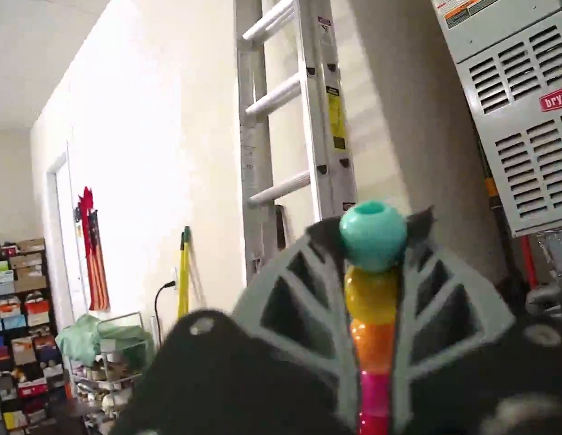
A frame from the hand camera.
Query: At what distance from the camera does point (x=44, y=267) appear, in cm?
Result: Around 444.2cm.
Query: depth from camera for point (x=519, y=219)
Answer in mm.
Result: Looks like 1103mm.
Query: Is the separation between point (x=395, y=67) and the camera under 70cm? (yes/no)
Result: no
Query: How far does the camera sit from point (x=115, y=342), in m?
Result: Maybe 2.659m.
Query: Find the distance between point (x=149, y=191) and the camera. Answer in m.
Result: Somewhere near 2.655m.
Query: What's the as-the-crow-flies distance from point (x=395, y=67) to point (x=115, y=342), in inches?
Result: approx 84.4in
